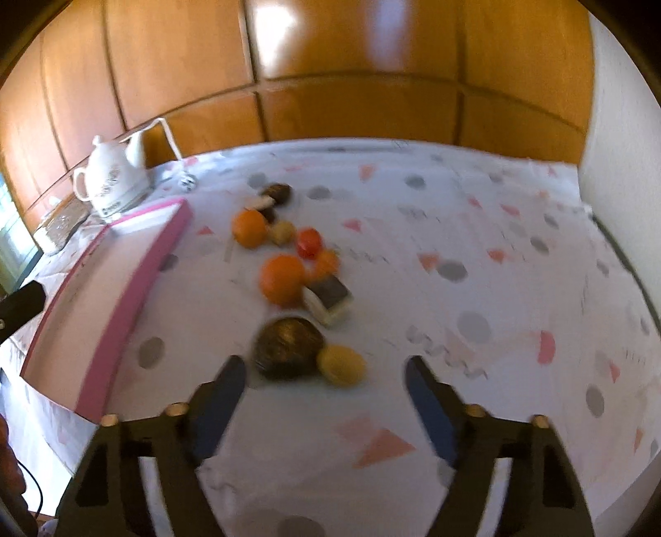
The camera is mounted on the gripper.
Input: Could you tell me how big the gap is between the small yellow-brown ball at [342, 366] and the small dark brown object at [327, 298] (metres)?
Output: 0.024
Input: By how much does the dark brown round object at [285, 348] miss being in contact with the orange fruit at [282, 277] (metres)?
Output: 0.027
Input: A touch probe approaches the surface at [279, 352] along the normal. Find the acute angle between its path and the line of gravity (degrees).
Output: 14
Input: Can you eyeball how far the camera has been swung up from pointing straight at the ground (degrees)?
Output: 47
